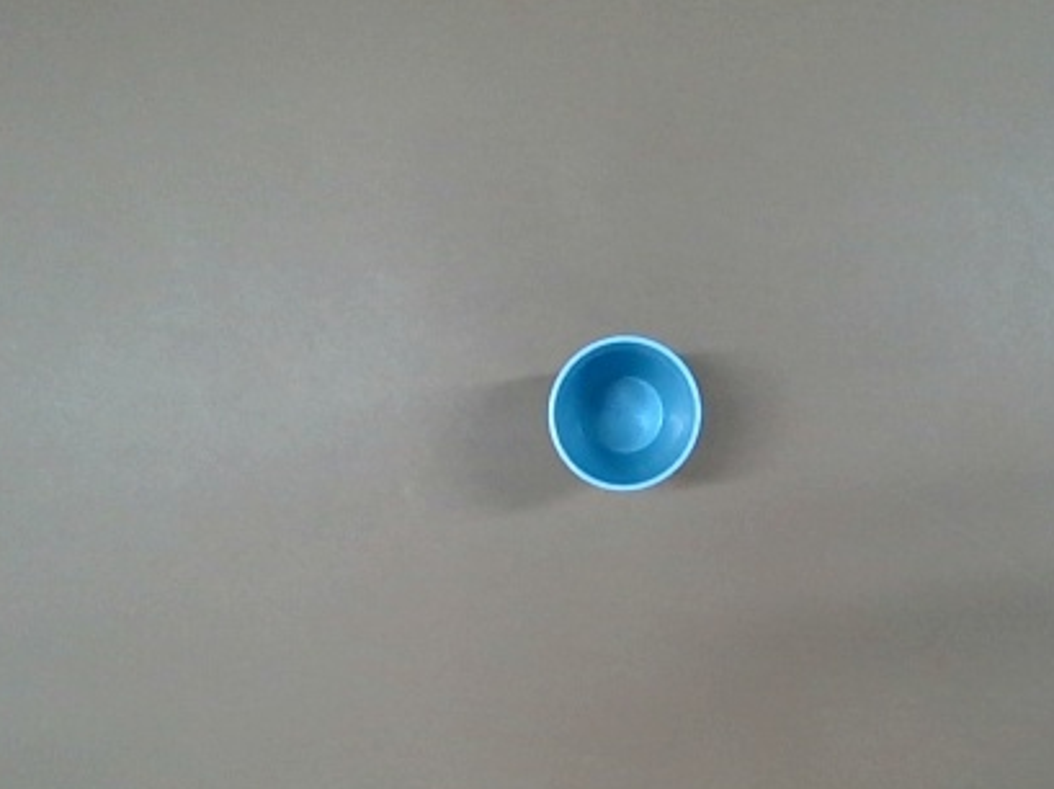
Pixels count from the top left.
### How wide is the blue cup at <627, 408>, for grasping purposes?
Options: 8.5 cm | 26.7 cm | 15.1 cm
8.5 cm

### For this image, determine the depth of the blue cup at <627, 408>.
Options: 376.4 cm | 59.1 cm | 203.1 cm | 109.6 cm
59.1 cm

